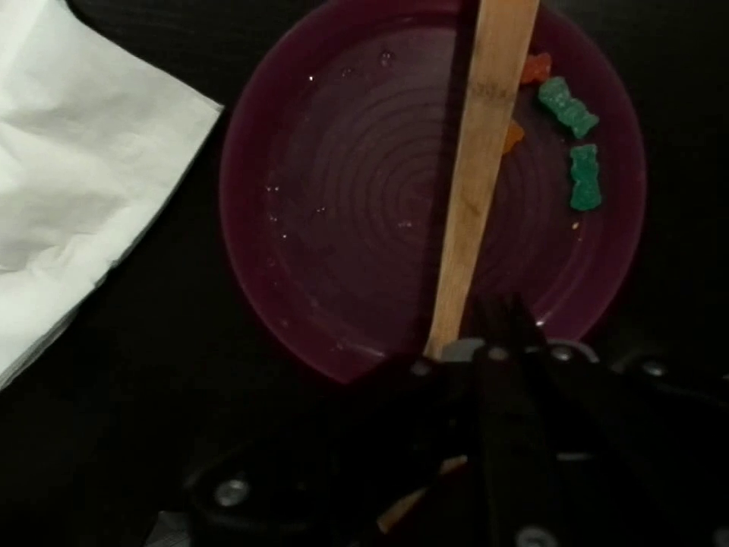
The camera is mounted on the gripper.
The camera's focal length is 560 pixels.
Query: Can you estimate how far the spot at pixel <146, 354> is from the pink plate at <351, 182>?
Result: about 13.5 centimetres
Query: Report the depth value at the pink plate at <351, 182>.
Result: about 25.8 centimetres
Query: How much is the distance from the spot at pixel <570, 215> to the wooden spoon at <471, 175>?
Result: about 6.5 centimetres
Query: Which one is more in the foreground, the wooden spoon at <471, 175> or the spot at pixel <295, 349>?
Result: the wooden spoon at <471, 175>
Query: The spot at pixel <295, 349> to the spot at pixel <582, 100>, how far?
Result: about 17.4 centimetres
